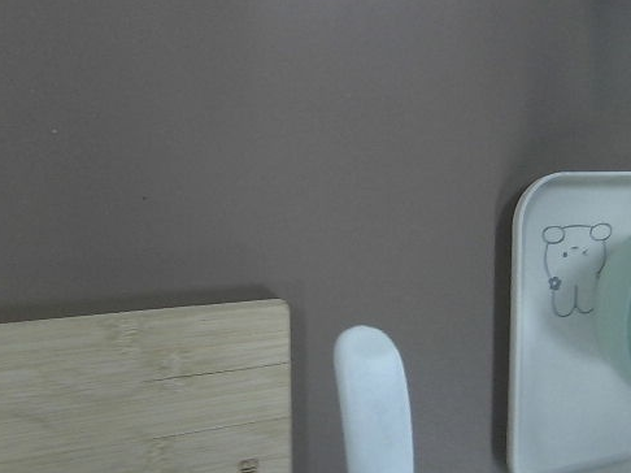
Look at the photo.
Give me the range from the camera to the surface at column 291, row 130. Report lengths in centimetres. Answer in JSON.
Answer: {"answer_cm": 34.3}
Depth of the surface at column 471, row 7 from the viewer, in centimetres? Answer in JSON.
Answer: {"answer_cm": 37.3}
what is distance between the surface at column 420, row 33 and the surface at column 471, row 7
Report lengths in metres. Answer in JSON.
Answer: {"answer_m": 0.041}
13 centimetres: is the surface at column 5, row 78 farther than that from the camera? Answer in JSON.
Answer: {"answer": true}
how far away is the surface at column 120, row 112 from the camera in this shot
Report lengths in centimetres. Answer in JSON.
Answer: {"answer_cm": 31.3}
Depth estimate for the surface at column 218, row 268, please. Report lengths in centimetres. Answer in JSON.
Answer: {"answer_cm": 33.6}
